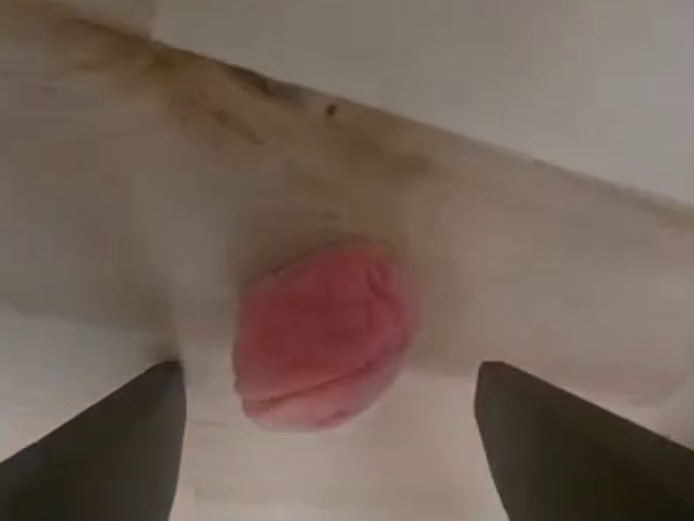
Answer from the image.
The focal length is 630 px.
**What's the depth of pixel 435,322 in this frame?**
Around 11.1 cm.

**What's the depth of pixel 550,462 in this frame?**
Around 8.6 cm.

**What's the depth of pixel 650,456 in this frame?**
Around 7.3 cm.

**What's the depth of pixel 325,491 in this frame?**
Around 13.7 cm.

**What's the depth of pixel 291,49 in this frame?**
Around 7.5 cm.

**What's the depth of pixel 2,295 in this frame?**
Around 8.7 cm.

